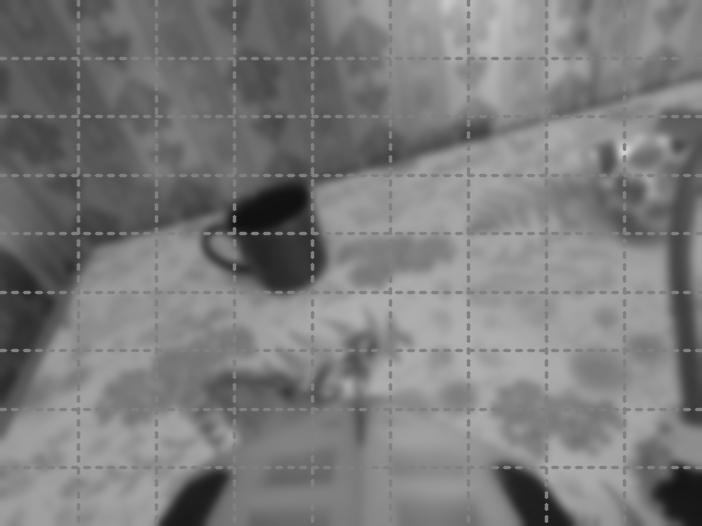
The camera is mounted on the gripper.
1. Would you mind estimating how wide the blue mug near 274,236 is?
It's about 11.9 centimeters across.
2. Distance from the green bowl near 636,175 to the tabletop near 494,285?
Around 21.0 centimeters, point to point.
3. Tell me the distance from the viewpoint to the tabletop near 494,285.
40.0 centimeters from the camera.
